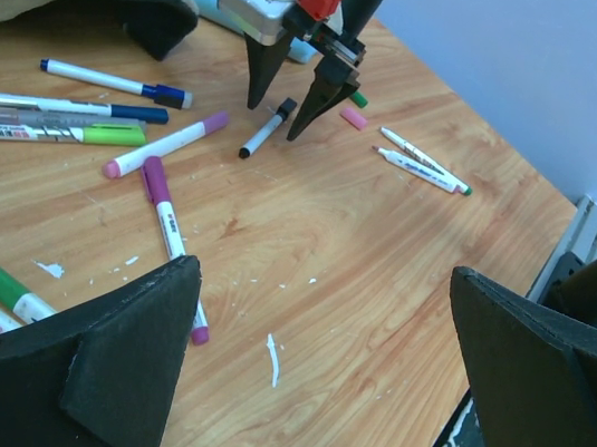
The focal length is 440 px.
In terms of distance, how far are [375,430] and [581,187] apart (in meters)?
0.593

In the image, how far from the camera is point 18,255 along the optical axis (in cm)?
24.9

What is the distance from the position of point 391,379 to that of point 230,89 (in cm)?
29.9

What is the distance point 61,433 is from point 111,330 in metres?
0.021

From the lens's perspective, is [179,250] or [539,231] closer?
[179,250]

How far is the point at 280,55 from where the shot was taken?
0.365 m

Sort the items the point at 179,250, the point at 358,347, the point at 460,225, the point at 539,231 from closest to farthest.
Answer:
the point at 179,250, the point at 358,347, the point at 460,225, the point at 539,231

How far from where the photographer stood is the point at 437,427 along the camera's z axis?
294 mm

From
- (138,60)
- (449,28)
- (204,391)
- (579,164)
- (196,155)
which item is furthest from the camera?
(449,28)

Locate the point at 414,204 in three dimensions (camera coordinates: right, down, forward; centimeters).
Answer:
(12.0, -2.0, 44.3)

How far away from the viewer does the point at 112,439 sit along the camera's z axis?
0.094 m

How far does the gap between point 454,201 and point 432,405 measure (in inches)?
9.74

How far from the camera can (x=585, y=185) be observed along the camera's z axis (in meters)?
0.661

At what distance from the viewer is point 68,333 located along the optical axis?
0.276 feet

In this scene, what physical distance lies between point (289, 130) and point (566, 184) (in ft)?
1.734

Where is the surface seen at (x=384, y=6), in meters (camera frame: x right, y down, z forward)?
(0.151, -0.383, 0.751)

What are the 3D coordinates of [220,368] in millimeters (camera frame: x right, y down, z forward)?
(-45, 85, 258)

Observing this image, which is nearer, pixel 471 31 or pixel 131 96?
pixel 131 96

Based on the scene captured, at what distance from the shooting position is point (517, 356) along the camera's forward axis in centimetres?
9.4

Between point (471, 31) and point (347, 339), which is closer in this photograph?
point (347, 339)

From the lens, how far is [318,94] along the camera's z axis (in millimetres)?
331

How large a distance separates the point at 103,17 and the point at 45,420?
0.423 metres

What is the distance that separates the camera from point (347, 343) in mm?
305
